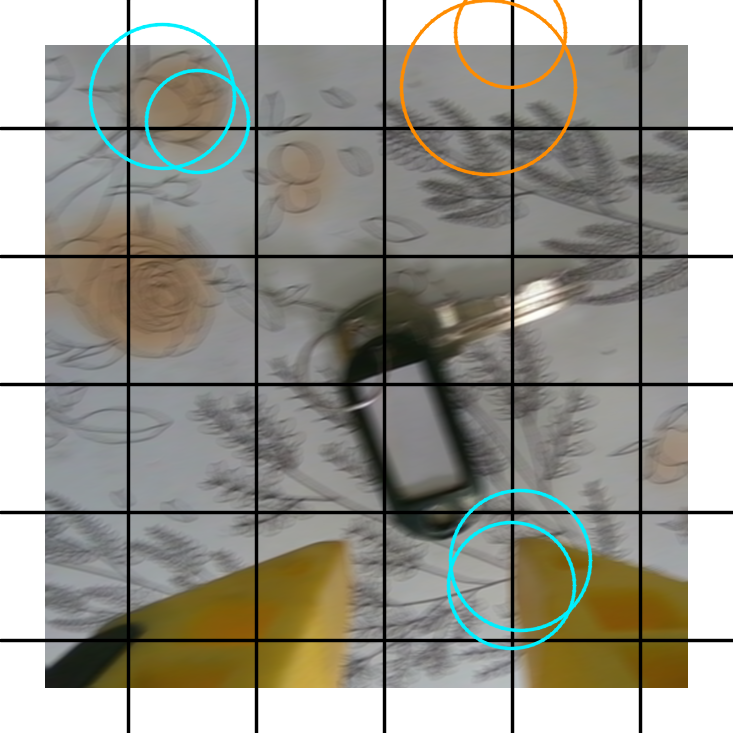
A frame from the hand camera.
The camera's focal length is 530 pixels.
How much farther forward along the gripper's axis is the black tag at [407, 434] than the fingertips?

The black tag at [407, 434]: 0.027m.

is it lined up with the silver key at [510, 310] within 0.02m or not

no

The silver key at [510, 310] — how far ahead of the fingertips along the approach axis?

Close to 0.034m.

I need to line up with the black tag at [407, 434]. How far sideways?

Roughly 0.005m left.

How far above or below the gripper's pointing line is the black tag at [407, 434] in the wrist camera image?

Move 0.010m up.

